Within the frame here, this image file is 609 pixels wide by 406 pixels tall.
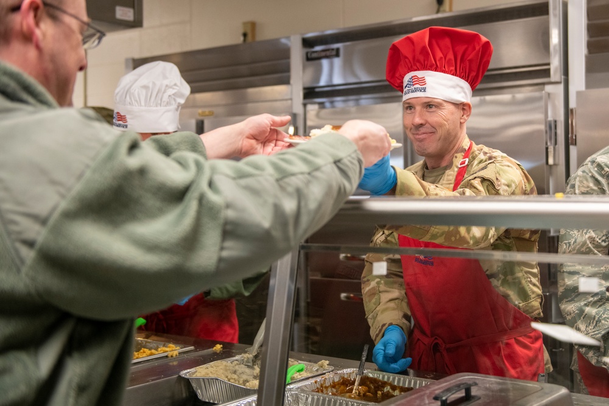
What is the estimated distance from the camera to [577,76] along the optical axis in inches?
127

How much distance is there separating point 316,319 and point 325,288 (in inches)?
2.8

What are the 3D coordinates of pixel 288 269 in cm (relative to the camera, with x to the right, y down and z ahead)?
(-3, 12, 112)

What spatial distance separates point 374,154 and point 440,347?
1.41ft

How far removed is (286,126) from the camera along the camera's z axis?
417 cm

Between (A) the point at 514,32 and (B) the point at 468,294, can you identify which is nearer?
(B) the point at 468,294

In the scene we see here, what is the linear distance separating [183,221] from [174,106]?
252 cm

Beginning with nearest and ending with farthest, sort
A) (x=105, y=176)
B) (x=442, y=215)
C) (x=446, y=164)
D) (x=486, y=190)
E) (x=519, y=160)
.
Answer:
(x=105, y=176), (x=442, y=215), (x=486, y=190), (x=446, y=164), (x=519, y=160)

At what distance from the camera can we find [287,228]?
0.73 meters

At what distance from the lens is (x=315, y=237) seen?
44.1 inches

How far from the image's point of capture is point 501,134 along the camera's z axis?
3.34 metres

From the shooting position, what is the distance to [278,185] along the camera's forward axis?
0.72 metres

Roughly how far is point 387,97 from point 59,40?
3.17 meters

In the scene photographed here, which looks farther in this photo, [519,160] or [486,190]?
[519,160]

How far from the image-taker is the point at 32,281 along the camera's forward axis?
63cm

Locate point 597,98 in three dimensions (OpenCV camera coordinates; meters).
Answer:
(1.51, -0.53, 3.10)

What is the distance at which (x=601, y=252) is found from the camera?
1252 millimetres

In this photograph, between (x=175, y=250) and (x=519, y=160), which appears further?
(x=519, y=160)

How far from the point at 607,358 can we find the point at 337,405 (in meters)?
0.53

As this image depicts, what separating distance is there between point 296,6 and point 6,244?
14.3 feet

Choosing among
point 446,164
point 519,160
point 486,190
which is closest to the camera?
point 486,190

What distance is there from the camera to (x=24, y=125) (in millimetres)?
641

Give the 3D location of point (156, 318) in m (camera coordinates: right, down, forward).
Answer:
(-0.63, 0.49, 2.57)
